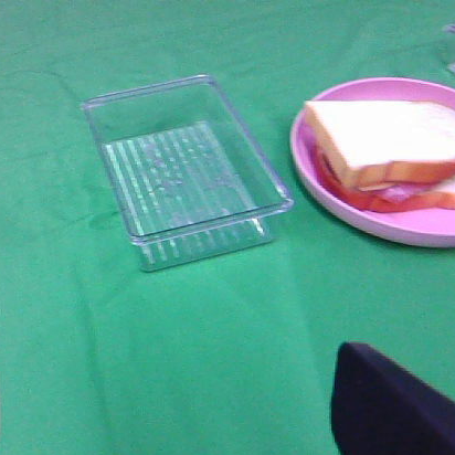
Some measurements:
> How far must the end effector move forward until its tips are level with the plate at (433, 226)?
A) 139cm B) 33cm C) 68cm D) 16cm
B
> what's the side-to-side gap from the fingers to the plate
A) left 23cm B) right 23cm
B
